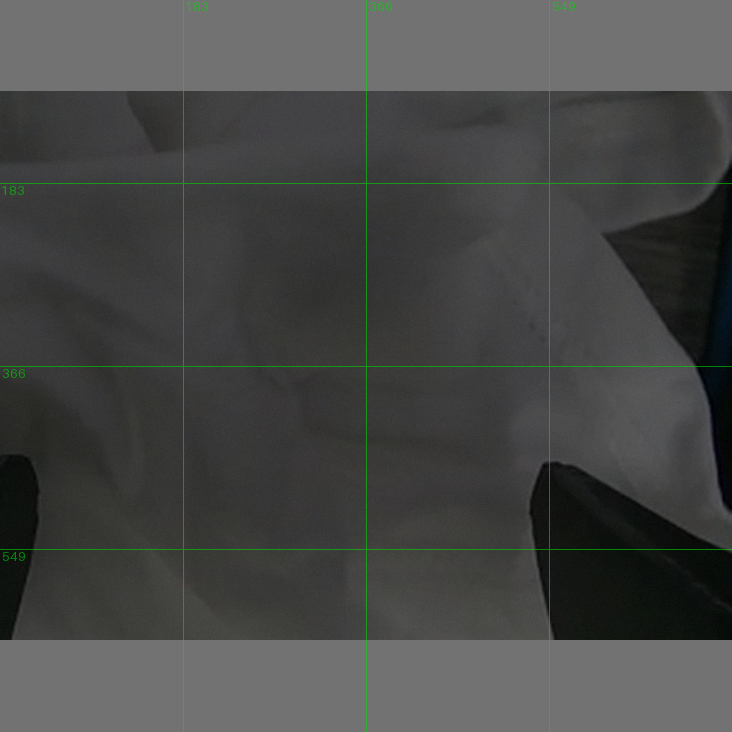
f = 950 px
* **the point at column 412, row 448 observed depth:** 16.5 cm
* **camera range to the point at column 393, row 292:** 15.1 cm
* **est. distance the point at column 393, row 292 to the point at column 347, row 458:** 3.0 cm
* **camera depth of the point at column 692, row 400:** 17.9 cm
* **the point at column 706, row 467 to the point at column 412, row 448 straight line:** 5.9 cm
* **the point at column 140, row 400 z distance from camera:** 13.8 cm
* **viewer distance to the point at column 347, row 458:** 16.1 cm
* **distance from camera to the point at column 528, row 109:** 15.8 cm
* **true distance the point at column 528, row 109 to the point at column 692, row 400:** 6.3 cm
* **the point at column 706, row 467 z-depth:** 18.2 cm
